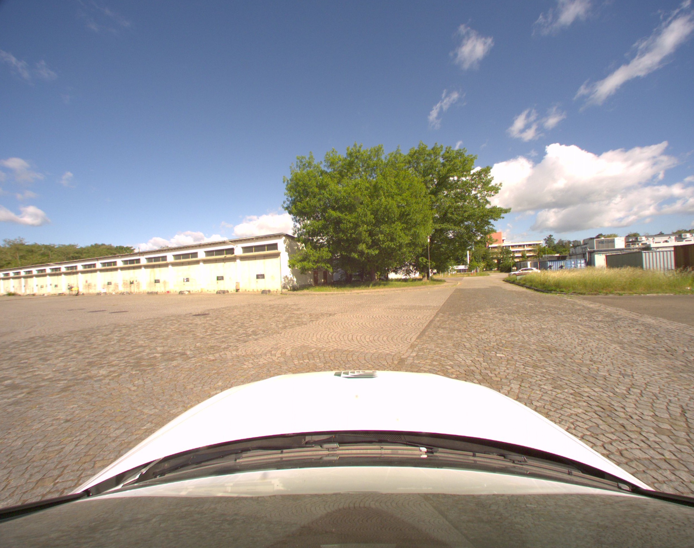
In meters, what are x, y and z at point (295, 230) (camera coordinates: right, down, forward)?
(-5.30, -3.93, 24.49)

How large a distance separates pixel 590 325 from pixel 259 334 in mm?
8640

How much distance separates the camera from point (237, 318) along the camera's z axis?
10054 millimetres

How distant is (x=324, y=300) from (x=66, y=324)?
1122cm

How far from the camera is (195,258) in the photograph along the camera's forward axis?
3096 cm

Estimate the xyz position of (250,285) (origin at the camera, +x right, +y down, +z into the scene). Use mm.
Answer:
(-10627, 1315, 27304)

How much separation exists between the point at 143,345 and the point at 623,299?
56.7 feet

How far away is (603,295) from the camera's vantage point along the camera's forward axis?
13120mm

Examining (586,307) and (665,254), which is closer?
(586,307)

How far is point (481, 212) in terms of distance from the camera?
95.2ft

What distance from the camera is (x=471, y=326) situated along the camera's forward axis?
22.3 ft

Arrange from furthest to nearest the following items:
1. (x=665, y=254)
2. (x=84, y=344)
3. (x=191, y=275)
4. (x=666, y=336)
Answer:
(x=191, y=275)
(x=665, y=254)
(x=84, y=344)
(x=666, y=336)

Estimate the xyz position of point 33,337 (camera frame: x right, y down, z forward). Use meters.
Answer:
(-9.80, 1.97, 7.98)

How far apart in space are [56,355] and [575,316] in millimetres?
13360

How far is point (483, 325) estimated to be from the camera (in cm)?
685

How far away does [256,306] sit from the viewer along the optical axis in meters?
14.0

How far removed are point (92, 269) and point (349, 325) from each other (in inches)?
2101

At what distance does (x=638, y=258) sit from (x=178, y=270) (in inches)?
1842

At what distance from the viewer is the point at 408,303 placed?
12.7m

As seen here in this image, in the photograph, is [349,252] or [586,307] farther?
[349,252]

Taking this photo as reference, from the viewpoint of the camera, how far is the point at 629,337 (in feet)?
17.7

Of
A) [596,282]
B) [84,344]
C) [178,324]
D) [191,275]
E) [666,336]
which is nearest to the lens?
[666,336]
